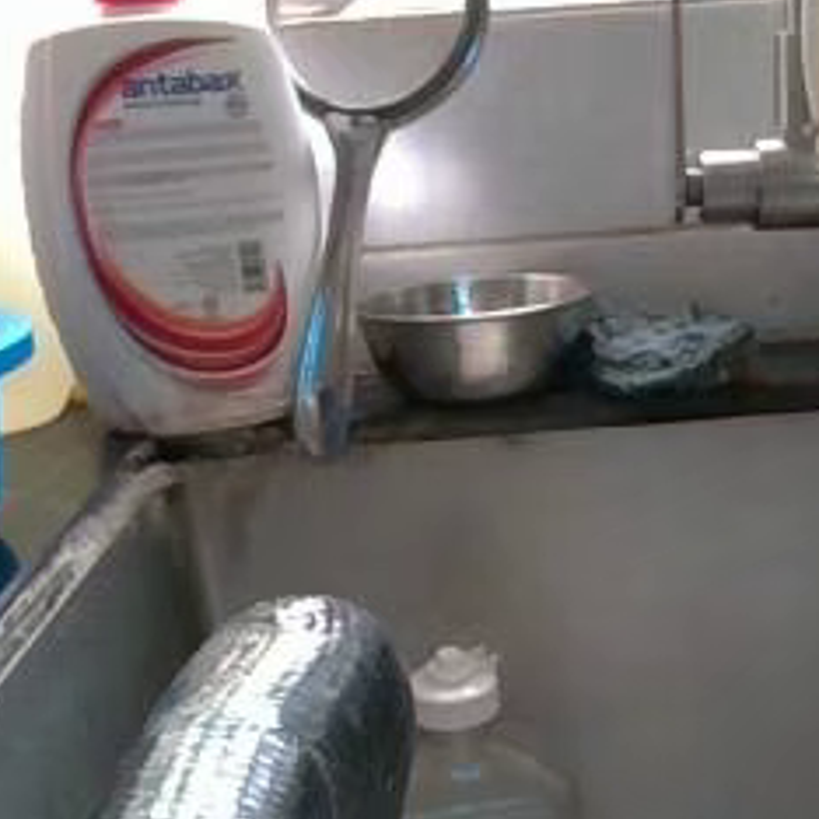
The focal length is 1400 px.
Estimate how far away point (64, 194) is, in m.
0.45
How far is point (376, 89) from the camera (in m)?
0.49
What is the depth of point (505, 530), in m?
0.51
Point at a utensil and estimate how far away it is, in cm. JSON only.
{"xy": [477, 334], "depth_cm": 47.8}
